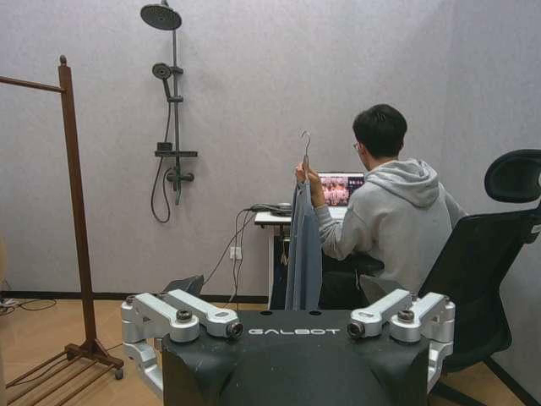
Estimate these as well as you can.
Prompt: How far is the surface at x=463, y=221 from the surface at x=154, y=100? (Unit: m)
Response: About 2.046 m

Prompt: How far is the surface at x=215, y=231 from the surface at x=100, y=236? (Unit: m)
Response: About 0.872 m

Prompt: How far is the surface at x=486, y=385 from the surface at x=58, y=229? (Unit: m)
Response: About 2.861 m

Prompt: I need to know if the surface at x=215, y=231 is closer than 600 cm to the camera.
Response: Yep

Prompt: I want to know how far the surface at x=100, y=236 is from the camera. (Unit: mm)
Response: About 2457 mm

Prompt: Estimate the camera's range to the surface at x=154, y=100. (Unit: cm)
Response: About 228.6 cm

